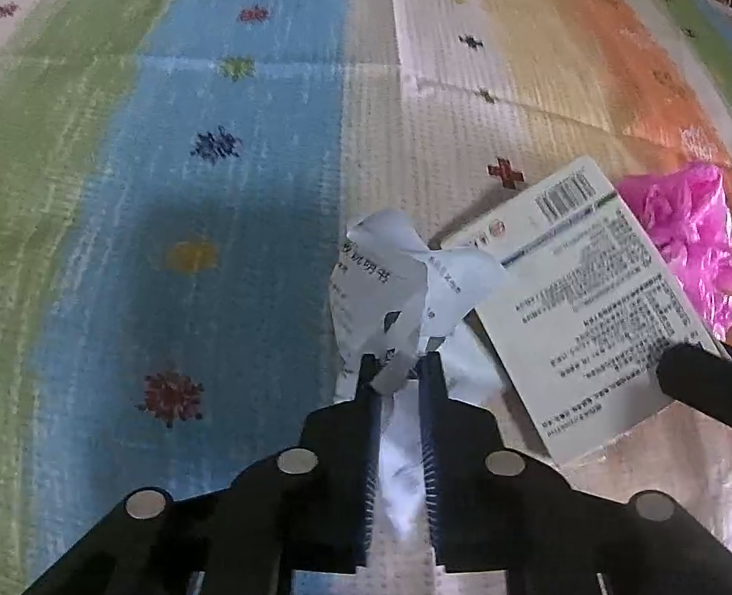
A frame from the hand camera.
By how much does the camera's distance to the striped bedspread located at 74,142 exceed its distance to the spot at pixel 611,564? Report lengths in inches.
5.3

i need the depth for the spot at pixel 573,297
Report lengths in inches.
6.4

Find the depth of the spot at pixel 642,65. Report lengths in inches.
13.3

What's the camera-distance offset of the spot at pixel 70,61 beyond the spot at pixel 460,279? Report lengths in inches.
3.6

